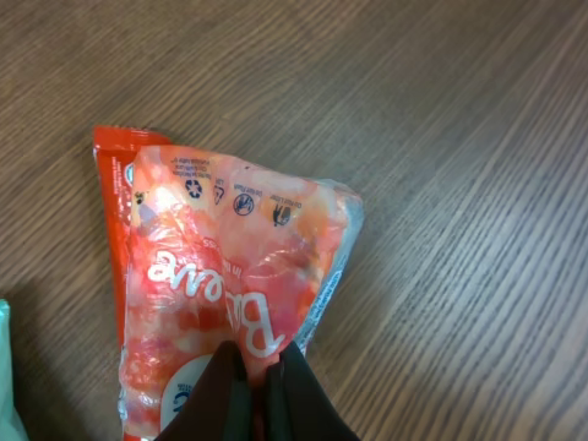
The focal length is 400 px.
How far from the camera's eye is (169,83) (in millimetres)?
187

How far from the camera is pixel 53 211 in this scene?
0.160 metres

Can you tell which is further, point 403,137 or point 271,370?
point 403,137

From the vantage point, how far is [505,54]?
274 mm

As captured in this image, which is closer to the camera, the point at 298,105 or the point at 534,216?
the point at 298,105

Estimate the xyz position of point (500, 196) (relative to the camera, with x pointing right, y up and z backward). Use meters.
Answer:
(0.126, 0.015, -0.254)

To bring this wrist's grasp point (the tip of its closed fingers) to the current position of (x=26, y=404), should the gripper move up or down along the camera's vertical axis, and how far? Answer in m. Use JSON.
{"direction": "down", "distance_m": 0.039}

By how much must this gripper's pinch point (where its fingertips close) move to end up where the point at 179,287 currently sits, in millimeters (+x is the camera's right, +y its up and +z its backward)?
(-26, 13, -26)

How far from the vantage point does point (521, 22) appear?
0.932 ft

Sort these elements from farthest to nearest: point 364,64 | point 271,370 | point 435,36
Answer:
point 435,36 → point 364,64 → point 271,370

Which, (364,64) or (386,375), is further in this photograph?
(364,64)

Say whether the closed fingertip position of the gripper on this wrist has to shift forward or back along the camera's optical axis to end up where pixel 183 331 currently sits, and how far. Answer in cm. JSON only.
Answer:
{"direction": "forward", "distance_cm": 2.3}

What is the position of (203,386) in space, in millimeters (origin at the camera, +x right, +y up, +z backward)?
(-16, -29, -68)

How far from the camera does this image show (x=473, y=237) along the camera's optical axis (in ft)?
0.792

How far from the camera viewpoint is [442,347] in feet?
0.730

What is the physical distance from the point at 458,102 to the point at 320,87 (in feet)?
0.307

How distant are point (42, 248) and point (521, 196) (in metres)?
0.268

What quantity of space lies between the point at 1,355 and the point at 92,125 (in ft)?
0.327

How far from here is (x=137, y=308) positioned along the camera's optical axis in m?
0.122

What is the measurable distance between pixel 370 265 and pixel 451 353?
68mm

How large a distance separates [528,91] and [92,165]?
274 mm

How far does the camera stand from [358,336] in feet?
0.672

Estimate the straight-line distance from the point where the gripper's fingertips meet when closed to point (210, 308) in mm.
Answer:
29

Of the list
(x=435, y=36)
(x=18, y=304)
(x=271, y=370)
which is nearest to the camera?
(x=271, y=370)

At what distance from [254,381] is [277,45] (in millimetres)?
181

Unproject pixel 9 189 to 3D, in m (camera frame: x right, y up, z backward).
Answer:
(-0.119, 0.013, -0.155)

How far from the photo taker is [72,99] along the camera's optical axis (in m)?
0.169
